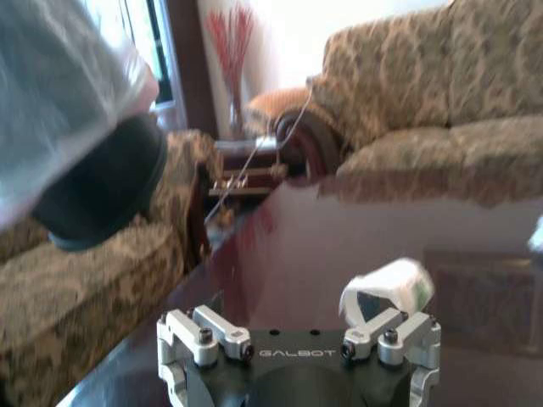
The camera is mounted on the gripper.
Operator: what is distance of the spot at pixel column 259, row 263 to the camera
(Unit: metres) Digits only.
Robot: 0.50
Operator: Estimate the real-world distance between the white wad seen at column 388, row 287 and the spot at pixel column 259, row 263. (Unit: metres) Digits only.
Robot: 0.26
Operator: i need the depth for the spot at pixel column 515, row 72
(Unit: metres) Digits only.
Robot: 1.41
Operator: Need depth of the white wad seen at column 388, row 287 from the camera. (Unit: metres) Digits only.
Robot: 0.29
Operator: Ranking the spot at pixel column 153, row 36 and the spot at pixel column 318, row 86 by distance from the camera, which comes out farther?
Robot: spot at pixel column 153, row 36
